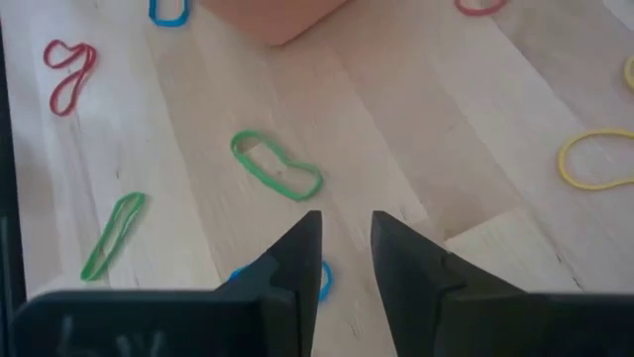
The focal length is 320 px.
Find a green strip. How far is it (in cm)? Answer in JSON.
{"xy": [245, 134], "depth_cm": 23.9}
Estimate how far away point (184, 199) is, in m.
0.24
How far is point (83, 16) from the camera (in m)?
0.34
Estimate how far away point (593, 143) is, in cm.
16.7
